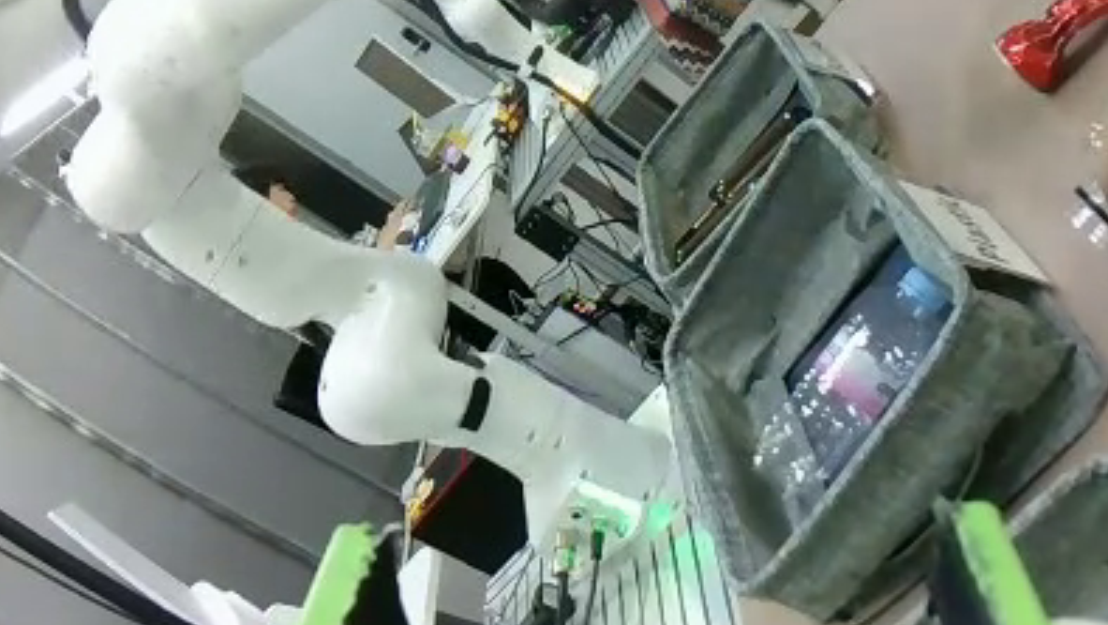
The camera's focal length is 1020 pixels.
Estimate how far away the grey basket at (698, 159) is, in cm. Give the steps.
Physical size ≈ 24.9 cm
Edges: (642, 222), (836, 64)
Size in the image = √((836 - 642)² + (222 - 64)²) = 250 px
Depth = focal length · physical size / size in the image = 1020 · 24.9 / 250 = 101.6 cm
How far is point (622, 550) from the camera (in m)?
1.103
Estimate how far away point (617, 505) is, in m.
1.089
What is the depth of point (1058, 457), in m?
0.505
